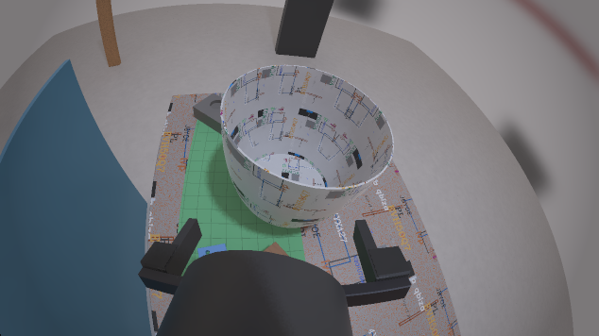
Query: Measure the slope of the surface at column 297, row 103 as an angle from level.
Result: About 85 degrees.
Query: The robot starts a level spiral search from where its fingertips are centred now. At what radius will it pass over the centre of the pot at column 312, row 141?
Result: About 17.2 cm.
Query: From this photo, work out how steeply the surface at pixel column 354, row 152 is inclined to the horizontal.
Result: About 82 degrees.
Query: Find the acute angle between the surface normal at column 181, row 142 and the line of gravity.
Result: About 0 degrees.
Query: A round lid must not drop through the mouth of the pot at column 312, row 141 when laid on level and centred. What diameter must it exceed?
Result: About 21.8 cm.
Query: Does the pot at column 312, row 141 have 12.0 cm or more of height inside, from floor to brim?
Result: Yep.
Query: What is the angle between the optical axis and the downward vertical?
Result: About 38 degrees.
